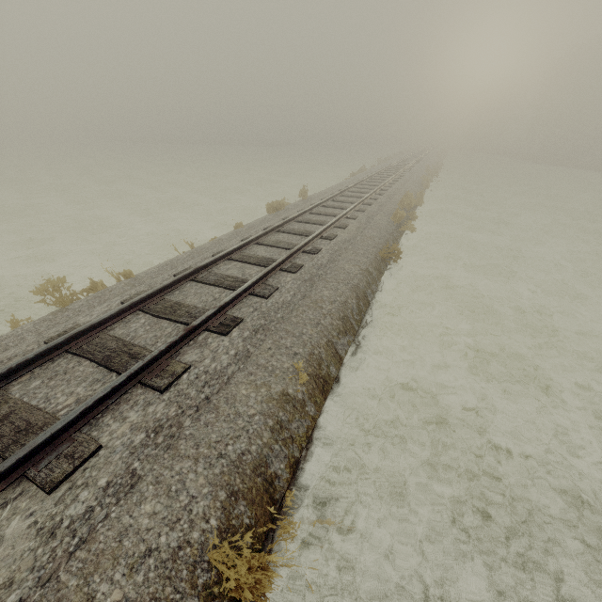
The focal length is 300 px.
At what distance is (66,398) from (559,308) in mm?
11669

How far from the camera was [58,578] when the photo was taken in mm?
2484

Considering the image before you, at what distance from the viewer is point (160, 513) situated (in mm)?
2918

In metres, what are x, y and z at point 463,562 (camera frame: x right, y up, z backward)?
(1.86, -2.99, -3.45)

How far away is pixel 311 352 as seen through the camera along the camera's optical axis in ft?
16.9

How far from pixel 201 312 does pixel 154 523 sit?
3.42 metres

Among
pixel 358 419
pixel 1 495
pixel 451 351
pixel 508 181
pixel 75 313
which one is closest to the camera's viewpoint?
pixel 1 495

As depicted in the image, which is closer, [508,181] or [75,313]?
[75,313]

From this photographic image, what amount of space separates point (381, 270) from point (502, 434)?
17.1 ft

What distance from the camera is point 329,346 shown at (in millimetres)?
5520

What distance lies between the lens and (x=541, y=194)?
80.4 feet

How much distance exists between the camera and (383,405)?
5457mm

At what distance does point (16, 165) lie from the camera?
31359mm

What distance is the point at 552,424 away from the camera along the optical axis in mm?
5207

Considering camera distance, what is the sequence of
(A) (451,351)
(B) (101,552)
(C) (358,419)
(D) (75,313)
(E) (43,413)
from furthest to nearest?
(A) (451,351) > (D) (75,313) > (C) (358,419) > (E) (43,413) > (B) (101,552)

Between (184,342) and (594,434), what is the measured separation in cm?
697

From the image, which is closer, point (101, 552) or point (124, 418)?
point (101, 552)

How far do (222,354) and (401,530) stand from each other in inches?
132

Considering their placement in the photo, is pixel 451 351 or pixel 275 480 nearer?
pixel 275 480

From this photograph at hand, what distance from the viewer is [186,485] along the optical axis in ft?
10.3

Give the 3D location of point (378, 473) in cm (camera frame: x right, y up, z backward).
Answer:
(112, -249, -434)

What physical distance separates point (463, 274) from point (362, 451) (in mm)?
8447
